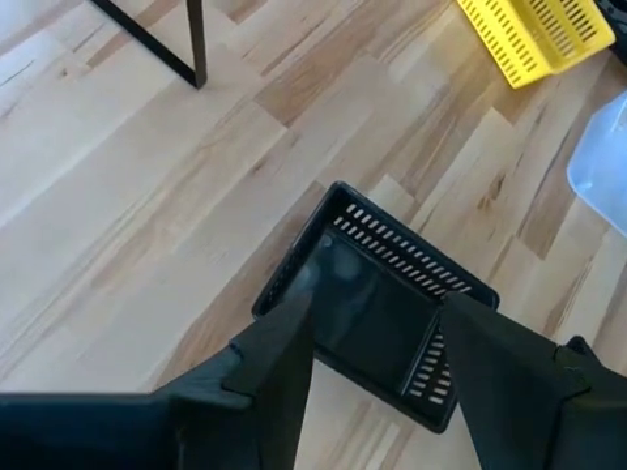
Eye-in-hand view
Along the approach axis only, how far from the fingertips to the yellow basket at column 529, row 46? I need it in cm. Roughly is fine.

35 centimetres

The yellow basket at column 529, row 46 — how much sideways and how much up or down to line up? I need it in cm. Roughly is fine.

Right by 17 centimetres, up by 9 centimetres

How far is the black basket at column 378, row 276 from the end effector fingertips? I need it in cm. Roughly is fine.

24 centimetres

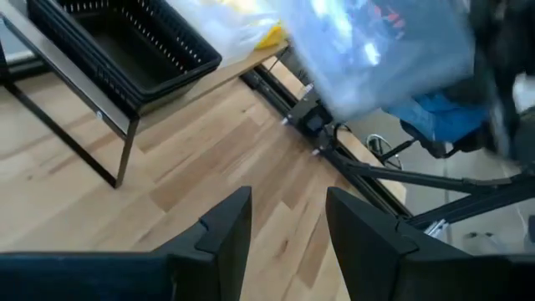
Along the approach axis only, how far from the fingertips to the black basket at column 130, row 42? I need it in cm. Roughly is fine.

24 centimetres

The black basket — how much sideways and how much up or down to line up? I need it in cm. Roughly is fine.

Left by 17 centimetres, up by 7 centimetres

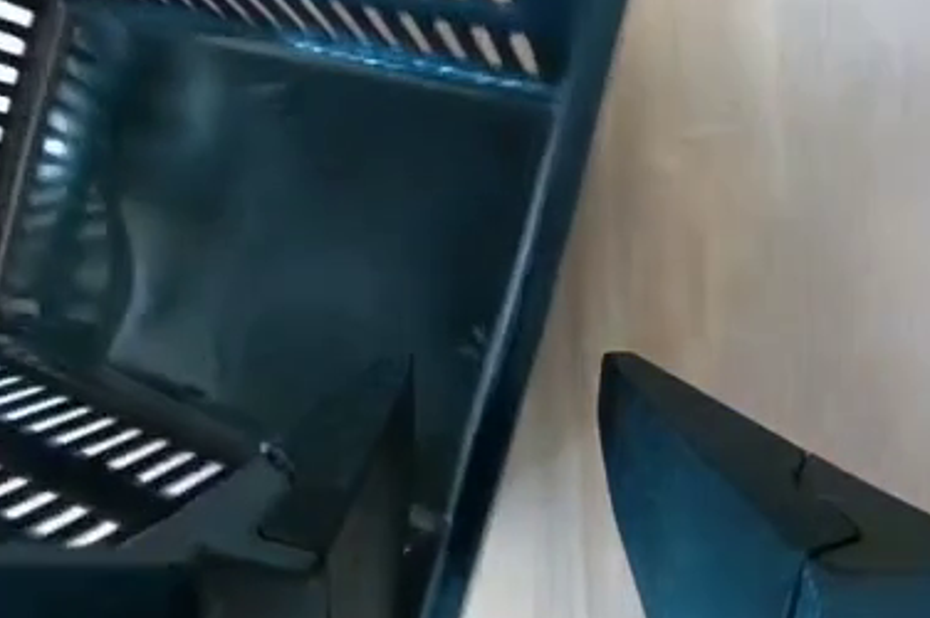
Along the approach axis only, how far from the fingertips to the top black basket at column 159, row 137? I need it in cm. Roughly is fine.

8 centimetres

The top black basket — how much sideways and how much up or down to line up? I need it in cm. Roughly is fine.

Left by 7 centimetres, up by 2 centimetres

